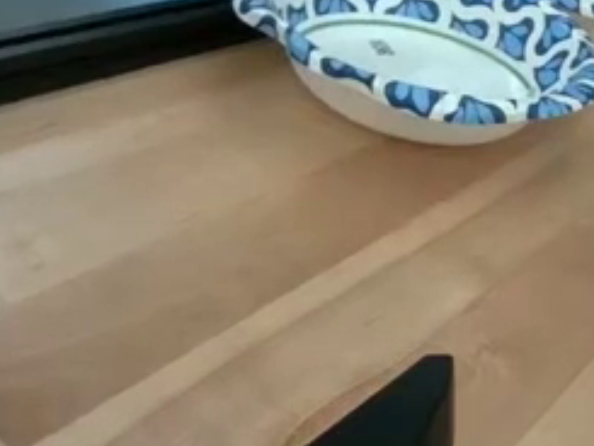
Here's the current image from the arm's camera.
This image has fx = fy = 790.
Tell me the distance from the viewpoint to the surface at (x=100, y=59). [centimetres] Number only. 36.8
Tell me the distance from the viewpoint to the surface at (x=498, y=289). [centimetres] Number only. 28.8
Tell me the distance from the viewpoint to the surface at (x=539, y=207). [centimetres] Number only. 33.5
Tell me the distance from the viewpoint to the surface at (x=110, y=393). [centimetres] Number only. 23.4
